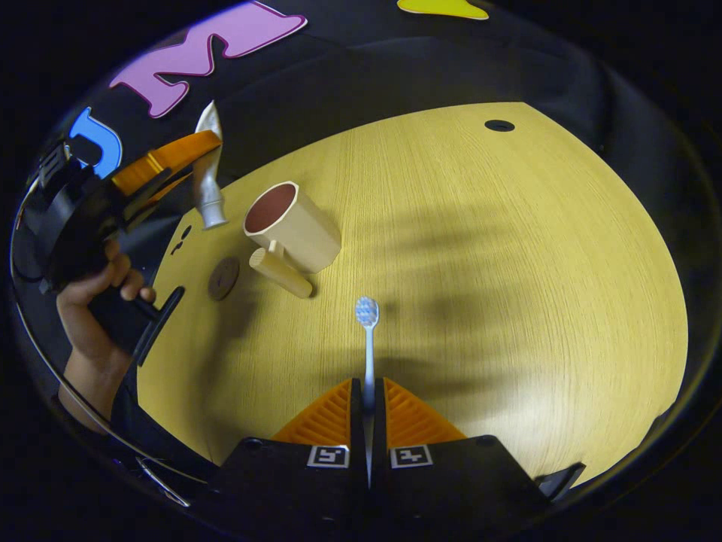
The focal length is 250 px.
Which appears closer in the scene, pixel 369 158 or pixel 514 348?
pixel 514 348

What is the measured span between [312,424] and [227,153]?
588mm

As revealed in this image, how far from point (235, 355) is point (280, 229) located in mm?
210

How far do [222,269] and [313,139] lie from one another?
0.359 m

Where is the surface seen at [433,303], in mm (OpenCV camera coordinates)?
(67, 34, 214)

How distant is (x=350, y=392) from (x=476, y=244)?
0.633 feet

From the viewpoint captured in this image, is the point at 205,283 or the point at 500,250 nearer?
the point at 500,250

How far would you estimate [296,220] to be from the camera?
23.0cm

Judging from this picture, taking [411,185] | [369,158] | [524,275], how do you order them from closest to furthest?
[524,275]
[411,185]
[369,158]

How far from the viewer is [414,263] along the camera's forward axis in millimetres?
242

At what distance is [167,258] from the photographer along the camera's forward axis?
0.579m

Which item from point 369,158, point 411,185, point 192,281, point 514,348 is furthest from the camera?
point 192,281

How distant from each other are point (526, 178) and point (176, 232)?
0.919 m

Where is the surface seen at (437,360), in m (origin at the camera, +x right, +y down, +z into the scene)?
(0.066, 0.087, 0.188)

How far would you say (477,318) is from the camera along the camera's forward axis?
191mm

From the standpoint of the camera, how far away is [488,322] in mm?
185

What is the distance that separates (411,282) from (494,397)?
0.146 meters

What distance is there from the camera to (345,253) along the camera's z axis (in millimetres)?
285

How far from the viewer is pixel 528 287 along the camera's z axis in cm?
18.2

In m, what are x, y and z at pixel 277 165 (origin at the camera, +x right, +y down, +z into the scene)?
(-0.197, -0.285, 0.500)

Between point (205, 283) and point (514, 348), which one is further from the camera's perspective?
point (205, 283)

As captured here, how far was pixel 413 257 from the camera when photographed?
0.807ft

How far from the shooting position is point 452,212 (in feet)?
0.824
